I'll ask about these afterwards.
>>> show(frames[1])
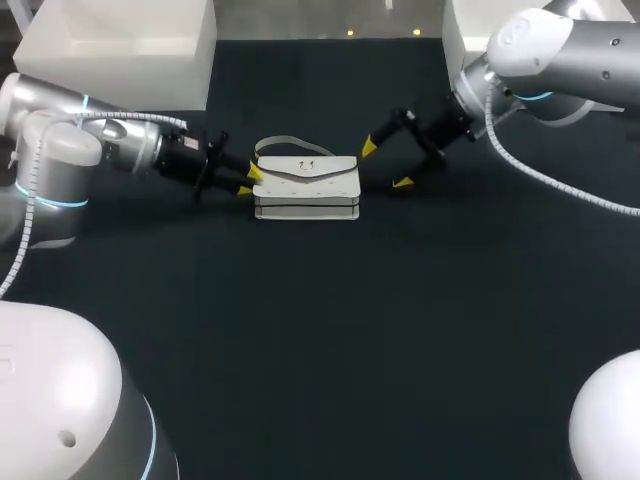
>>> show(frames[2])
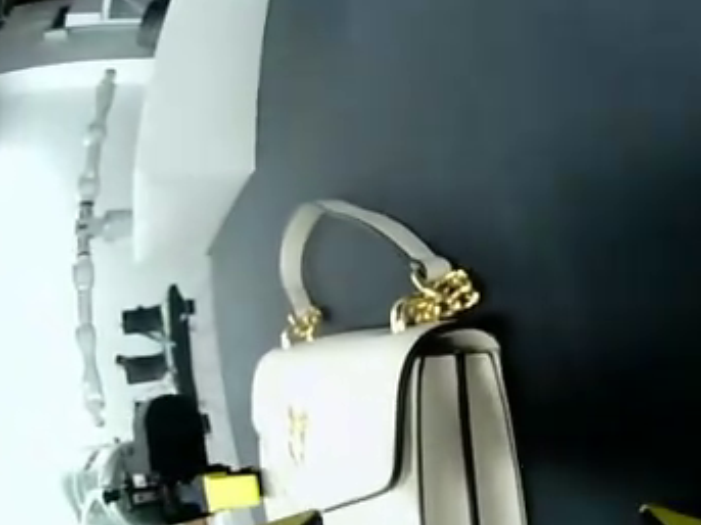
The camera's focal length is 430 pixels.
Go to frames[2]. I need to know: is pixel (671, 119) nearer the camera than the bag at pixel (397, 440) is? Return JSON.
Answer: {"result": true}
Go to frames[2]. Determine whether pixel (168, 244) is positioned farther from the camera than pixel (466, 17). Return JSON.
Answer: {"result": true}
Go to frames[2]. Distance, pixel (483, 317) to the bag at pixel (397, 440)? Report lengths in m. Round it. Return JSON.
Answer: {"result_m": 0.07}
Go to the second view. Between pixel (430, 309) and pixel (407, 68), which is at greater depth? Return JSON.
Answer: {"result": "pixel (407, 68)"}
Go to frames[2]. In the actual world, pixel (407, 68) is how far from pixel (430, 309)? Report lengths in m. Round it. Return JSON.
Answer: {"result_m": 0.14}
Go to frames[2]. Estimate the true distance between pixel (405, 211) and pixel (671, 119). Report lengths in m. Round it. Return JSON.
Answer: {"result_m": 0.14}
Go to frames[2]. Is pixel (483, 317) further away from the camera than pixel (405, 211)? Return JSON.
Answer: {"result": false}
